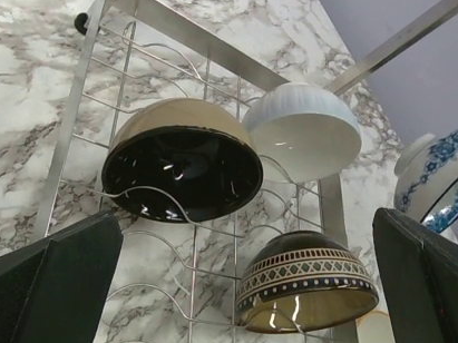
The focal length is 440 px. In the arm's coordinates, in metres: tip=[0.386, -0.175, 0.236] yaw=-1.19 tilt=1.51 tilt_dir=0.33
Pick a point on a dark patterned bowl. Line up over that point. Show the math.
Dark patterned bowl: pixel (305, 281)
Spot straight below the gripper: (36, 341)
Error right in the picture ≈ 0.130 m
Error up in the picture ≈ 0.037 m
Picture right, in the arm's axes = (cos(yaw), sin(yaw)) = (cos(-1.19), sin(-1.19)) = (0.372, -0.928)
Picture up, in the arm's axes = (-sin(yaw), cos(yaw)) = (0.928, 0.372)
Move = error right × picture right + error up × picture up = 0.130 × (0.372, -0.928) + 0.037 × (0.928, 0.372) = (0.083, -0.107) m
Goal = tip + move = (0.386, -0.175) + (0.083, -0.107) = (0.469, -0.282) m
Distance to move = √(0.083² + (-0.107)²) = 0.135 m
Lined up to begin with (within 0.02 m)? 0.135 ≥ 0.02, so no
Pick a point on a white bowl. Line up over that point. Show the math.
White bowl: pixel (303, 129)
Spot straight below the gripper: (36, 341)
Error right in the picture ≈ 0.139 m
Error up in the picture ≈ 0.177 m
Picture right, in the arm's axes = (cos(yaw), sin(yaw)) = (cos(-1.19), sin(-1.19)) = (0.372, -0.928)
Picture up, in the arm's axes = (-sin(yaw), cos(yaw)) = (0.928, 0.372)
Move = error right × picture right + error up × picture up = 0.139 × (0.372, -0.928) + 0.177 × (0.928, 0.372) = (0.216, -0.063) m
Goal = tip + move = (0.386, -0.175) + (0.216, -0.063) = (0.602, -0.238) m
Distance to move = √(0.216² + (-0.063)²) = 0.225 m
Lined up to begin with (within 0.02 m)? 0.225 ≥ 0.02, so no
